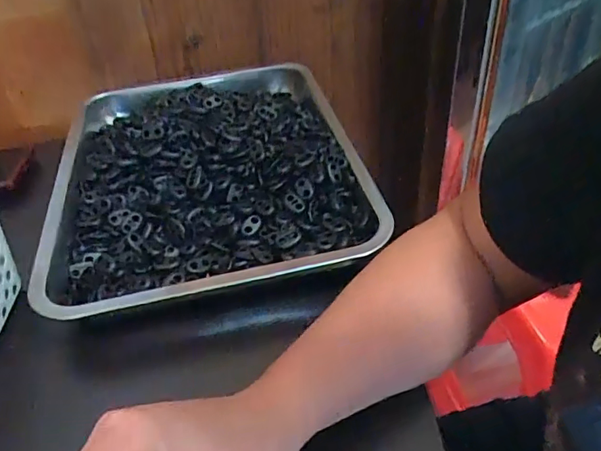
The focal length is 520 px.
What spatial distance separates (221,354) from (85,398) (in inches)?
4.19

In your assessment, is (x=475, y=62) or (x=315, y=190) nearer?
(x=315, y=190)

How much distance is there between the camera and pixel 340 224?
1.381 feet

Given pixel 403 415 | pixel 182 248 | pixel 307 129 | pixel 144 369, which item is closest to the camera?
pixel 403 415

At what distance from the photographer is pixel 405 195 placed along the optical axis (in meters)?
1.063

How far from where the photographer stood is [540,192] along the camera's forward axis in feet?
1.270

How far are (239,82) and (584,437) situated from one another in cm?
63.7

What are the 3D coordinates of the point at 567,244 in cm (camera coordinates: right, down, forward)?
(20.0, 1.5, 38.9)

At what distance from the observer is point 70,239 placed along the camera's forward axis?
17.18 inches

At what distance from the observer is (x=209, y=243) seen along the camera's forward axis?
438 millimetres

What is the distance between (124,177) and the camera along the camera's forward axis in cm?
48.4

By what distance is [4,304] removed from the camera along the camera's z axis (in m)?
0.390

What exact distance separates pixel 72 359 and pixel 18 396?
42 millimetres

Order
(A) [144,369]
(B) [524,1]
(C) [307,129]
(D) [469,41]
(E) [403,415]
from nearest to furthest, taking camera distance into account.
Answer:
(E) [403,415] → (A) [144,369] → (C) [307,129] → (D) [469,41] → (B) [524,1]

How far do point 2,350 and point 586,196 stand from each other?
0.448m

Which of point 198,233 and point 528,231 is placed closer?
point 528,231

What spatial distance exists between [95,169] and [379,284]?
32.3 cm

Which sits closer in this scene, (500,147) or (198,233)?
(500,147)

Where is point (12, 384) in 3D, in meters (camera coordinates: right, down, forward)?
(-0.209, 0.115, 0.377)

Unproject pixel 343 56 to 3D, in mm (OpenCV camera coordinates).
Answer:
(83, -323, 996)

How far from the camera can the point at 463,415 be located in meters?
0.514

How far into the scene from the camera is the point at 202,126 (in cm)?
52.2

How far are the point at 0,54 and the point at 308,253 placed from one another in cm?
97.3
